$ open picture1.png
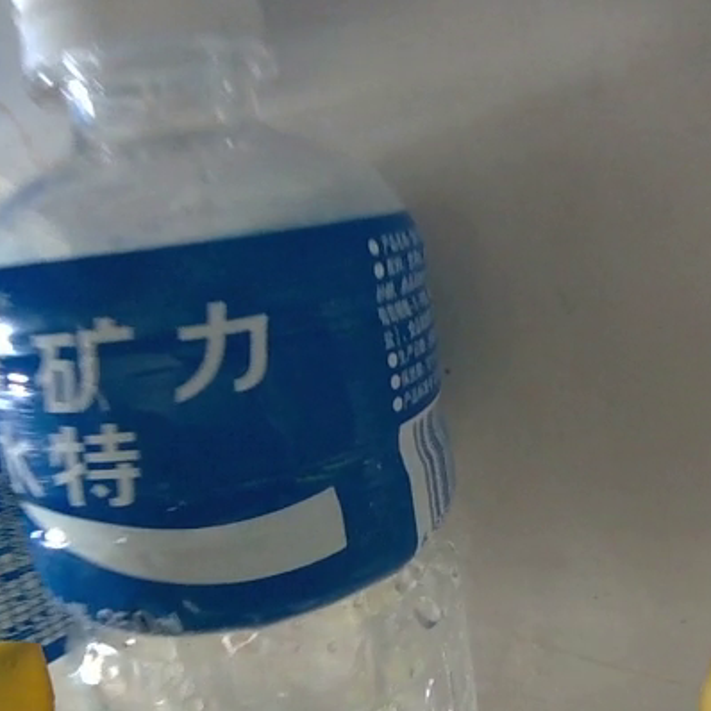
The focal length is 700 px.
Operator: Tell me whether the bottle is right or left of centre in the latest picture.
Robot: left
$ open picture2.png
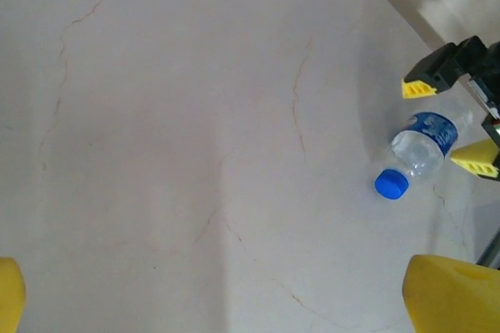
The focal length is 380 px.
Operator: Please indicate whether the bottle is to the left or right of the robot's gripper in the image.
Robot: right
